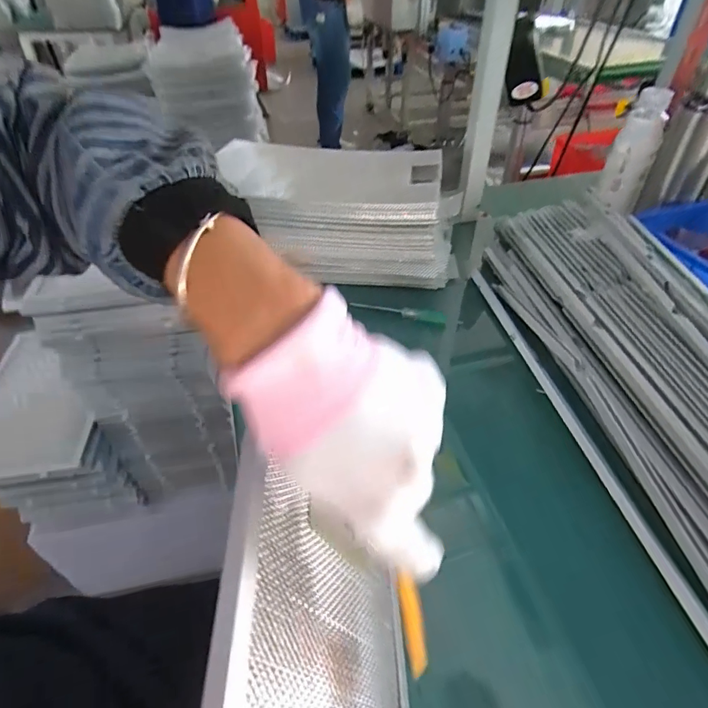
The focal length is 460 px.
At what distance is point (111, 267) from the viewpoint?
23.0 cm

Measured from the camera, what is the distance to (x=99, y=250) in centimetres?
22.1

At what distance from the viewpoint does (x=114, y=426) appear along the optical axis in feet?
2.559

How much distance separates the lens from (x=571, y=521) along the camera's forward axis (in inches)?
31.69

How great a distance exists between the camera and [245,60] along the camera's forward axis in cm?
169.4

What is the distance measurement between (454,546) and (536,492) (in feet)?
0.620

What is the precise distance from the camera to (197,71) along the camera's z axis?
1.845 meters

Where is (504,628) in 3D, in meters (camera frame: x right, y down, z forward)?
(0.261, 0.475, 0.795)

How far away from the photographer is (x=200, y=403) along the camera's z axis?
0.768 m

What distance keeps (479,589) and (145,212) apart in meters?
0.861

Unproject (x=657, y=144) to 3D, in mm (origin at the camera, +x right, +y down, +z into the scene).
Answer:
(461, -318, 696)

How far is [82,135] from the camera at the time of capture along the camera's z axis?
20.7 cm

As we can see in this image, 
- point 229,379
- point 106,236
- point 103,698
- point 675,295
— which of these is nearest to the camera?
point 229,379

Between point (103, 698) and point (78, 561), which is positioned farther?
point (78, 561)

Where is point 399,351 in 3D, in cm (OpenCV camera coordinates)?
(2.1, -0.1, 21.3)

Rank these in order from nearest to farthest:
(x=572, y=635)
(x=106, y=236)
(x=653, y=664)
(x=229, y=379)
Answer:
(x=229, y=379)
(x=106, y=236)
(x=653, y=664)
(x=572, y=635)

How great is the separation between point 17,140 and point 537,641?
0.930 meters

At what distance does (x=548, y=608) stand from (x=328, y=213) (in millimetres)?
741

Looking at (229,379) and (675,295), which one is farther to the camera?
(675,295)

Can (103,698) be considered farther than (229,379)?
Yes

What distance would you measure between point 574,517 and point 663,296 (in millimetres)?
453

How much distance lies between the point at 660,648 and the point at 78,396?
3.185 ft

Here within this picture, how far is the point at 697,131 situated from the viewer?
64.0cm
